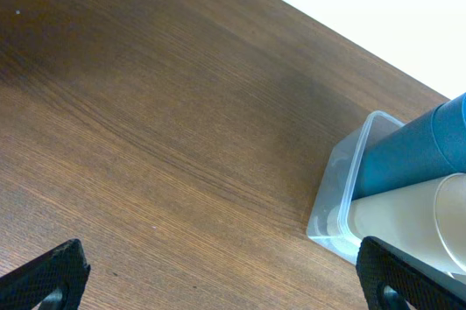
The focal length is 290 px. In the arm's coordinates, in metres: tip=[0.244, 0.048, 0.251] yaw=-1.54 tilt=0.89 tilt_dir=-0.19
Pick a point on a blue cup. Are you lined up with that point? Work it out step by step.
Blue cup: pixel (448, 143)
Going straight down, the gripper lands at: (163, 267)
Gap right in the image: about 0.242 m
Gap up in the image: about 0.108 m
Image right, in the arm's axes = (cos(yaw), sin(yaw)) = (cos(-1.54), sin(-1.54)) = (0.031, -1.000)
Image up, in the arm's axes = (-sin(yaw), cos(yaw)) = (1.000, 0.031)
Move = gap right * image right + gap up * image up = 0.242 * (0.031, -1.000) + 0.108 * (1.000, 0.031) = (0.116, -0.239) m
Target = tip + move = (0.244, 0.048) + (0.116, -0.239) = (0.360, -0.191) m
Distance to move = sqrt(0.116^2 + (-0.239)^2) = 0.266 m
Lined up (within 0.02 m)? 0.266 >= 0.02, so no
